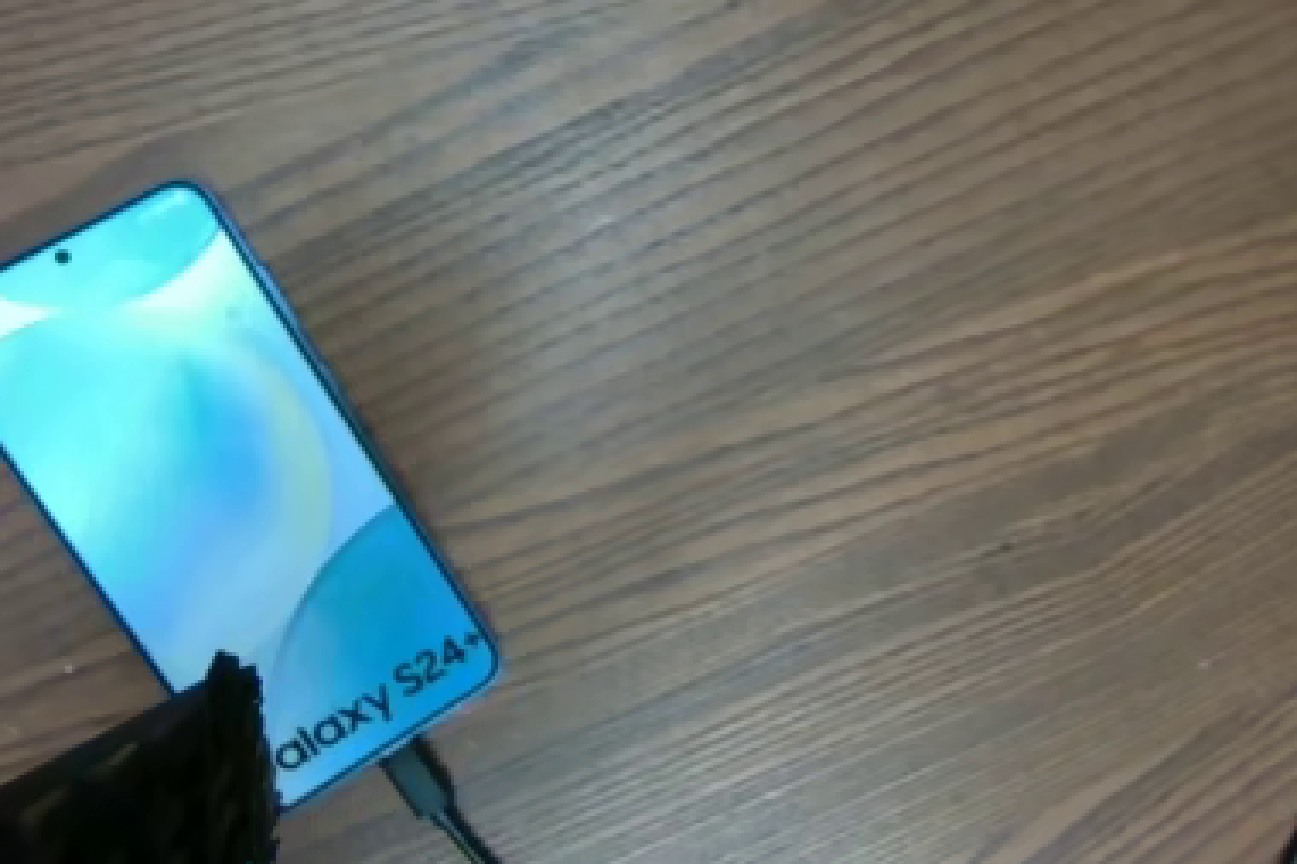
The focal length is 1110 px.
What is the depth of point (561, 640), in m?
0.322
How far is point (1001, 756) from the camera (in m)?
0.364
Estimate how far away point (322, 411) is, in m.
0.293
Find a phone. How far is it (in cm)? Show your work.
Pixel: (127, 360)
Edges: (52, 243), (389, 748)
Apparent size = √((389 − 52)² + (748 − 243)²) = 607 px
True size ≈ 15.7 cm
Depth = focal length × true size / apparent size = 1110 × 15.7 / 607 = 28.7 cm
